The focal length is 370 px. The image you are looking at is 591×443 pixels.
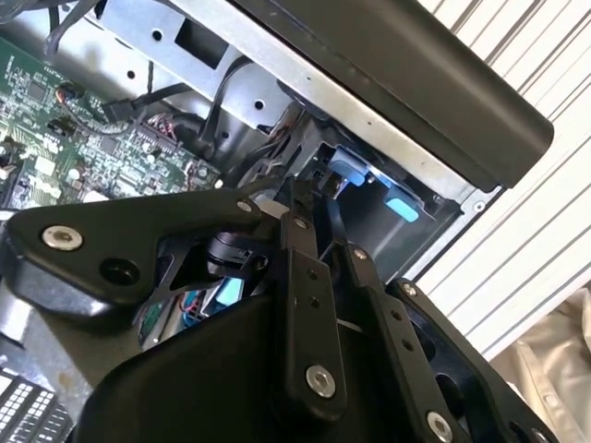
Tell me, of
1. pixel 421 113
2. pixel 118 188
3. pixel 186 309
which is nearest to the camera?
pixel 421 113

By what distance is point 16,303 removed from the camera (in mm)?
63

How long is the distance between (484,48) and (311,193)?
9.12 inches

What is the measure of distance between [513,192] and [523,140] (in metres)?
0.225

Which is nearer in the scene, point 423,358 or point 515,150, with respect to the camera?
point 423,358

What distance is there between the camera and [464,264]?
37.0 cm

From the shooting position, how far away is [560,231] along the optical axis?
35.3 cm

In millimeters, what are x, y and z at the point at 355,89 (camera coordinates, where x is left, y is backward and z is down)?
(-22, -133, -48)

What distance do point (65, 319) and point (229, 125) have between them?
0.821ft

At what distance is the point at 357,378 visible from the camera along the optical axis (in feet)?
0.252

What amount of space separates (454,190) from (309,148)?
0.213ft

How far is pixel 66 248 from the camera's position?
65 mm

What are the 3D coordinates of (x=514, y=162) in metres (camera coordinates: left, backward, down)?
(-0.088, -0.145, -0.023)

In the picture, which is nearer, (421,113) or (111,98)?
(421,113)

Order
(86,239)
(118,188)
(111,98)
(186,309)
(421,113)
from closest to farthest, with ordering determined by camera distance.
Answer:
(86,239) → (421,113) → (186,309) → (111,98) → (118,188)

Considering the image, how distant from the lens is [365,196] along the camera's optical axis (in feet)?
0.796

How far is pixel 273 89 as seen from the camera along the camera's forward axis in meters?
0.198

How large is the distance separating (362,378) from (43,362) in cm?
6.1

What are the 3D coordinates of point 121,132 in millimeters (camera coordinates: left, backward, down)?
(134, -281, -68)

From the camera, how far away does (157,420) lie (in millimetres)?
53

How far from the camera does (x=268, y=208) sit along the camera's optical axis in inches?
4.81

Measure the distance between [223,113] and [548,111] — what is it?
0.269 metres

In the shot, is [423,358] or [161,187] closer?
[423,358]
